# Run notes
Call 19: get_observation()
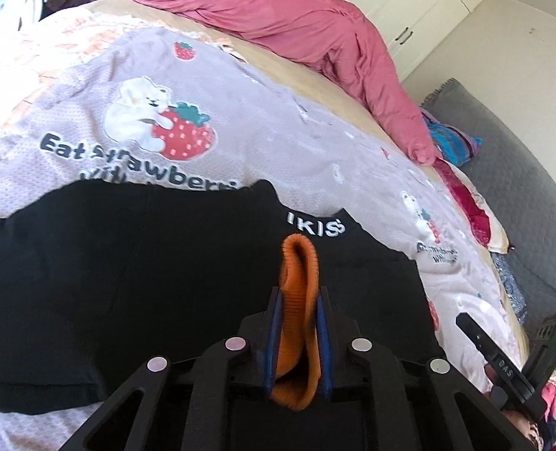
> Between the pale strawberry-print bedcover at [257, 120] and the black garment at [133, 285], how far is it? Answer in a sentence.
The distance from the black garment at [133, 285] to the pale strawberry-print bedcover at [257, 120] is 0.322 m.
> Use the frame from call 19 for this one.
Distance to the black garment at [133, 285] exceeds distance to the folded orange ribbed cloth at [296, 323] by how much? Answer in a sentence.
With the folded orange ribbed cloth at [296, 323] set to zero depth, the black garment at [133, 285] sits at 0.037 m.
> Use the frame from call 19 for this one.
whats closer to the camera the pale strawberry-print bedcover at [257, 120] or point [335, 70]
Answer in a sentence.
From the camera's viewpoint, the closer of the pale strawberry-print bedcover at [257, 120] and point [335, 70] is the pale strawberry-print bedcover at [257, 120].
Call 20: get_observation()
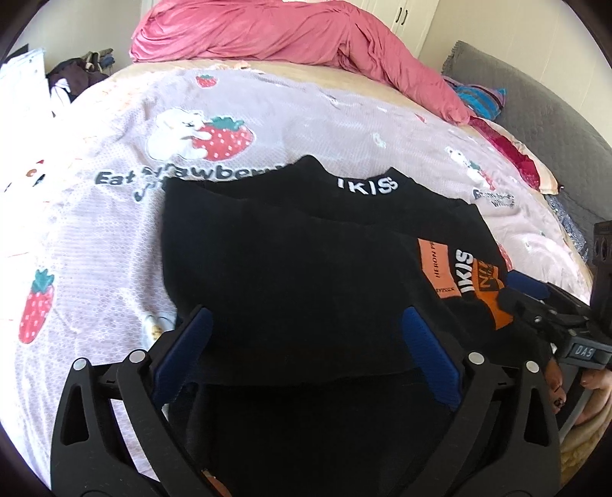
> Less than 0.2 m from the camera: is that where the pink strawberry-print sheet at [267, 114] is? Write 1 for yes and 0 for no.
0
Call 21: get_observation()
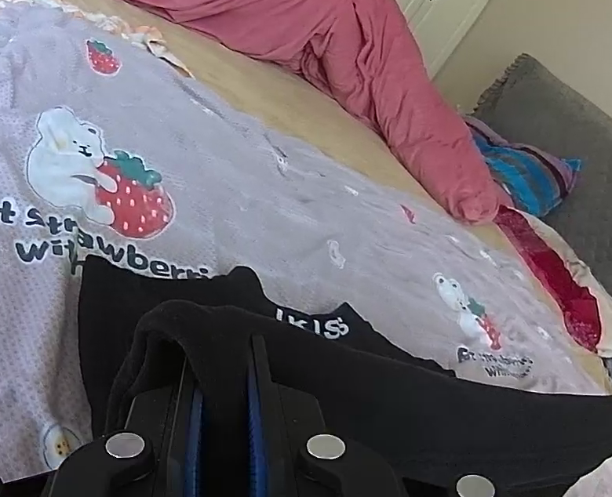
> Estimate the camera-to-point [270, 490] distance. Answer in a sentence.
The range from the camera to point [270, 490] is 0.071 m.
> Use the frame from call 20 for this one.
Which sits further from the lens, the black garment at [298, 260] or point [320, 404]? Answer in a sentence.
Given point [320, 404] and the black garment at [298, 260], the farther one from the lens is the black garment at [298, 260].
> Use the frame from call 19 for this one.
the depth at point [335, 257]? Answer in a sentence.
The distance between the lens and point [335, 257] is 0.288 m.
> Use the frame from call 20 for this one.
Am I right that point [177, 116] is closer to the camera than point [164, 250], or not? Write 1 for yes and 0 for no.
0
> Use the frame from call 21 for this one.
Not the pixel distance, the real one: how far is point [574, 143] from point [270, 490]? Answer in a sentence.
distance from point [574, 143] to point [270, 490] is roughly 2.126 m
